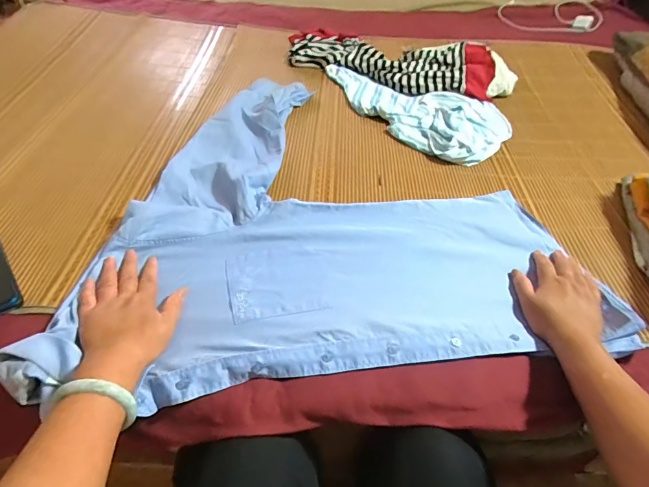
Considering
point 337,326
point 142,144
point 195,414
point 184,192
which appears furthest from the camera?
point 142,144

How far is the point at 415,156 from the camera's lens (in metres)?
0.779

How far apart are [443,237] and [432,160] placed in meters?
0.225

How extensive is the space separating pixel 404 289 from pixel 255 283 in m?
0.203

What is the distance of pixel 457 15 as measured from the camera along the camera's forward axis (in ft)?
4.343

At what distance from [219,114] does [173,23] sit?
1.708 ft

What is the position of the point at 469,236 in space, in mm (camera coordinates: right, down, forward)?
(227, -11, 619)

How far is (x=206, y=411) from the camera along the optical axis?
1.445ft

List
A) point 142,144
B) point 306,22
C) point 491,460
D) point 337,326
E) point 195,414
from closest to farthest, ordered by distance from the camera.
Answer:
point 195,414
point 337,326
point 491,460
point 142,144
point 306,22

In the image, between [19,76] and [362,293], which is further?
[19,76]

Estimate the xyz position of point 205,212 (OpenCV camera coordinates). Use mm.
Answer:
(-177, -46, 589)

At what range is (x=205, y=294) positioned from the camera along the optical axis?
519 mm

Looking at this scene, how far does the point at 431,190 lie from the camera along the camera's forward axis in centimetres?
72.3

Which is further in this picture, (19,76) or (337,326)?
(19,76)

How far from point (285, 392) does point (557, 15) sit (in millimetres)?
1546

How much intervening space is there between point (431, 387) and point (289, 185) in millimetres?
395

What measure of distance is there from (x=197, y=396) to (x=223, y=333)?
2.98 inches

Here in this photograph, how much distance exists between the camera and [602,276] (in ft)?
1.927

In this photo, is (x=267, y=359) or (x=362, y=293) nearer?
(x=267, y=359)

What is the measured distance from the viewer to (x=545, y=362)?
0.499 meters

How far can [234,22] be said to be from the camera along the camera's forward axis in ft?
3.823

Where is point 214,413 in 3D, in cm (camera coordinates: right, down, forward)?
(-12.2, 18.9, 44.1)

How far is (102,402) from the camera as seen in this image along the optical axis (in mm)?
359
